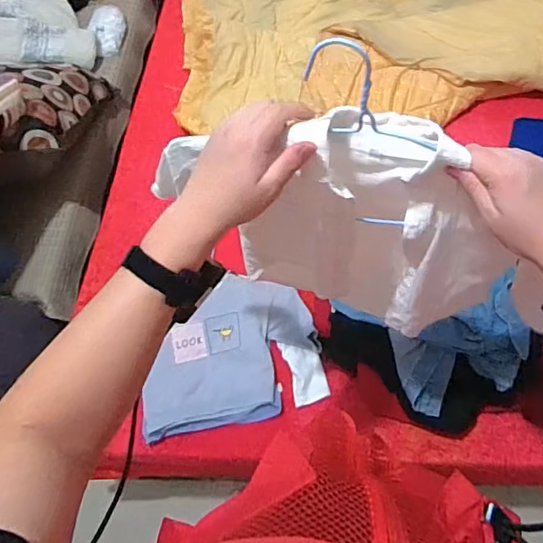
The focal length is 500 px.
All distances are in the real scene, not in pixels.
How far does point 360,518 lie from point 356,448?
0.176 meters

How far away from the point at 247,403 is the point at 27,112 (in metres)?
0.873

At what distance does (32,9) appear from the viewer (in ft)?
5.878

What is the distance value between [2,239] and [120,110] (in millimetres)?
599

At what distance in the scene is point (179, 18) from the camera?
1.704 m

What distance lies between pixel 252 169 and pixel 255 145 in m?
0.022

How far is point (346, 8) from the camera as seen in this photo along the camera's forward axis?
1581 mm

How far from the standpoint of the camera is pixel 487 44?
1333 mm

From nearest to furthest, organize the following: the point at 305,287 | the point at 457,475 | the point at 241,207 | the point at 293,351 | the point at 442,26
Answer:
the point at 241,207
the point at 457,475
the point at 305,287
the point at 293,351
the point at 442,26

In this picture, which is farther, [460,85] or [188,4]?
[188,4]

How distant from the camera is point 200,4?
170.6cm

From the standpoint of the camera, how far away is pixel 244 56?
1.531 meters

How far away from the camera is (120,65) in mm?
1783

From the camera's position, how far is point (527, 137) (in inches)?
40.83

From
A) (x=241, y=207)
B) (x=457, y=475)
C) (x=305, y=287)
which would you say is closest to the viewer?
(x=241, y=207)

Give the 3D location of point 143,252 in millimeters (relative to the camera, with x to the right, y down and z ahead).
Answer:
(-116, -21, 475)

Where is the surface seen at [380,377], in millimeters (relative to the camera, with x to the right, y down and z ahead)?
(236, 219, 1091)

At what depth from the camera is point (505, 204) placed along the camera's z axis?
0.424 m

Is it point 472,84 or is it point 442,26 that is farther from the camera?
point 442,26

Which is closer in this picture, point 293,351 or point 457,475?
point 457,475

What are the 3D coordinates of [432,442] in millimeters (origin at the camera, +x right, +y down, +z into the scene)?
(334, 340, 1058)

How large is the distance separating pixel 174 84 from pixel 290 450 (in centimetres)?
135.3

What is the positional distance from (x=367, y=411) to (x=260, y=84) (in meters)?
0.995
